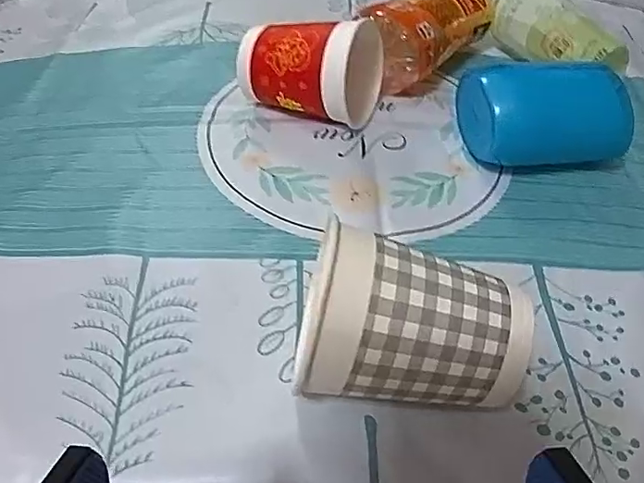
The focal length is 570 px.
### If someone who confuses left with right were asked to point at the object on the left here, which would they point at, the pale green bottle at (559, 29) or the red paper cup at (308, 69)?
the pale green bottle

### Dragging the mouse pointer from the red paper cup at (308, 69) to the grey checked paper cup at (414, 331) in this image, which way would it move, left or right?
right

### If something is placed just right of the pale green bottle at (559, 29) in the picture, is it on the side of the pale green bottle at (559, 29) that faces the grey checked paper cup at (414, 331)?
no

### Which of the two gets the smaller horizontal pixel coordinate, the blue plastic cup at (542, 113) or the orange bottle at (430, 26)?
the orange bottle

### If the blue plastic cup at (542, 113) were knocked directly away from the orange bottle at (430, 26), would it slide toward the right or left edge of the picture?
right

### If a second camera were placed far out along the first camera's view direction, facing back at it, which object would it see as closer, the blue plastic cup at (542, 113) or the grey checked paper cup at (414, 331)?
the blue plastic cup

